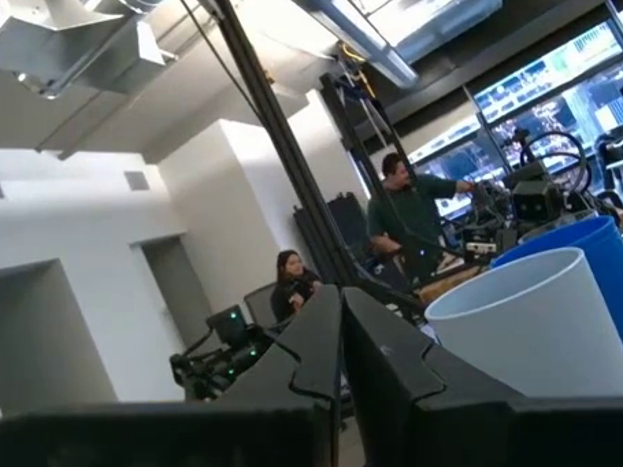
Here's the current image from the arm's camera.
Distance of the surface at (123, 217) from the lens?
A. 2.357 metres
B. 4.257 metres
B.
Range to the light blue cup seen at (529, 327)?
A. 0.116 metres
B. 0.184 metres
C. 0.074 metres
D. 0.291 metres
B.
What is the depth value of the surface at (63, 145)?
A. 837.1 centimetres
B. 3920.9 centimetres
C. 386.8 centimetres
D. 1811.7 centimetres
C.
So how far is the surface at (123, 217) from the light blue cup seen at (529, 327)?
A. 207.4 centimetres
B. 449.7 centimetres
B.
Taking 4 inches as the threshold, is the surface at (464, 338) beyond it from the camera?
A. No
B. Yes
B.
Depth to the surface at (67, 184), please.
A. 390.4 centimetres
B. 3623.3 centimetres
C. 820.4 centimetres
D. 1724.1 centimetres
A.
